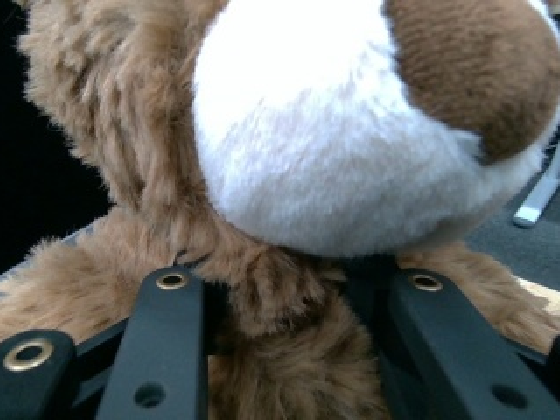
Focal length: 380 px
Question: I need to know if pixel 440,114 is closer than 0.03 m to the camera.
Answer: no

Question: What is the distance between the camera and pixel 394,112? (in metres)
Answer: 0.06 m

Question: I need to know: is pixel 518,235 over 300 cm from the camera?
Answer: no

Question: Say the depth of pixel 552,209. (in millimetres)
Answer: 1552 mm

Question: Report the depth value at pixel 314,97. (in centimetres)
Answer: 6 cm

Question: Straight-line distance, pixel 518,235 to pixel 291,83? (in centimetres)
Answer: 163 cm

